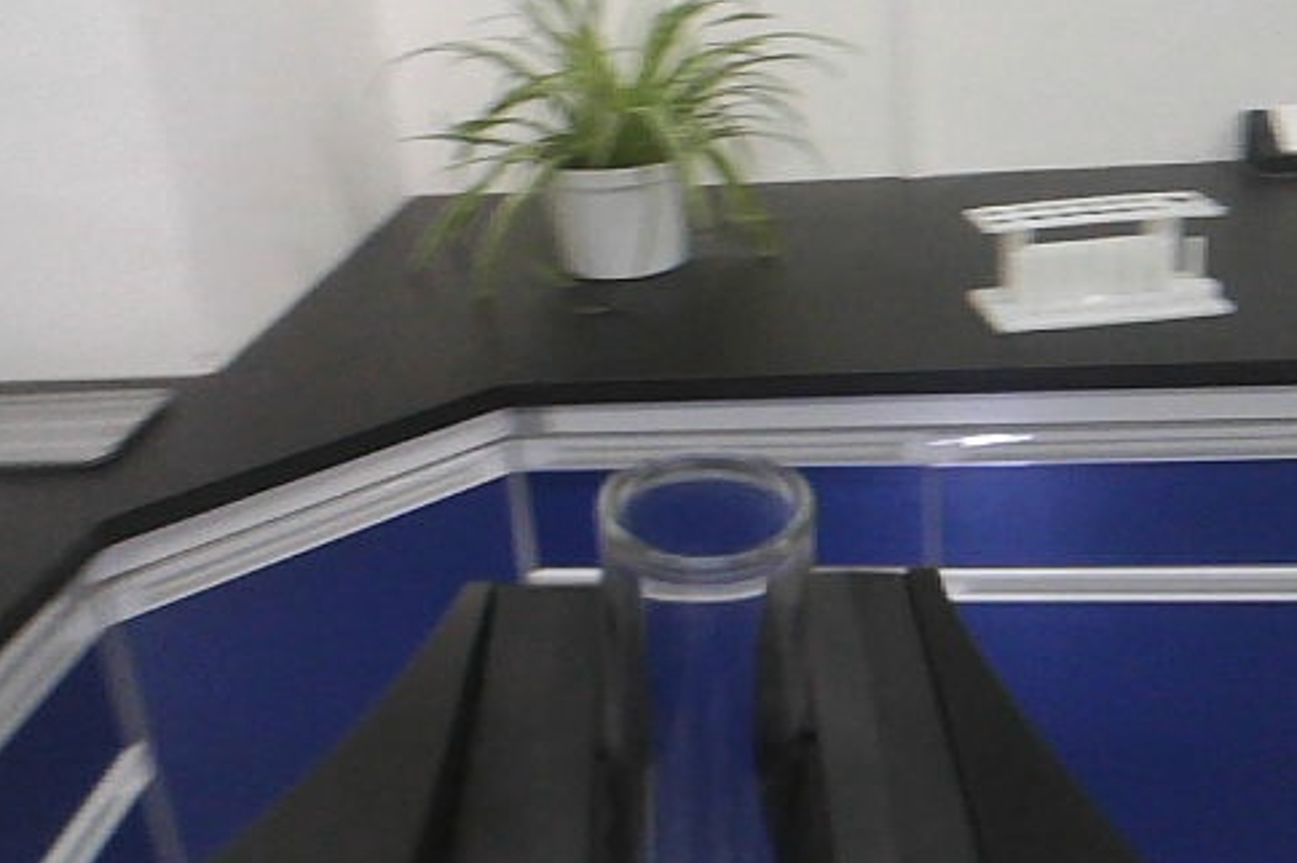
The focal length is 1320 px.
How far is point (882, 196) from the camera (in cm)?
168.9
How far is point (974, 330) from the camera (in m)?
1.217
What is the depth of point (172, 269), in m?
1.188
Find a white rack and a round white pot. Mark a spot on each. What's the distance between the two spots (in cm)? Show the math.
White rack: at (1142, 277), depth: about 124.0 cm
Round white pot: at (620, 218), depth: about 139.3 cm
Offset in the image plane: about 50.1 cm
Depth offset = 139.3 - 124.0 = 15.3 cm
Straight-line distance = sqrt(offset in the image plane^2 + depth offset^2) = sqrt(50.1^2 + 15.3^2) = 52.4 cm
